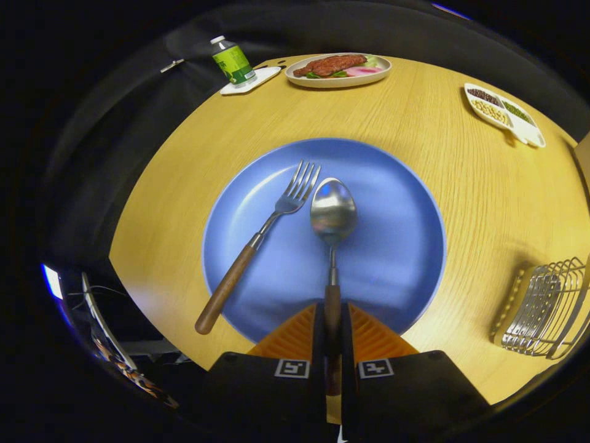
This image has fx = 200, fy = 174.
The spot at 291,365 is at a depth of 6 centimeters.
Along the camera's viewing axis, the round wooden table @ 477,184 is 14 centimeters out.
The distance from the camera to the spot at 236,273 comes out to 15 centimeters.
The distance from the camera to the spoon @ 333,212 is 16 centimeters.
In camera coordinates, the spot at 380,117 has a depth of 21 centimeters.
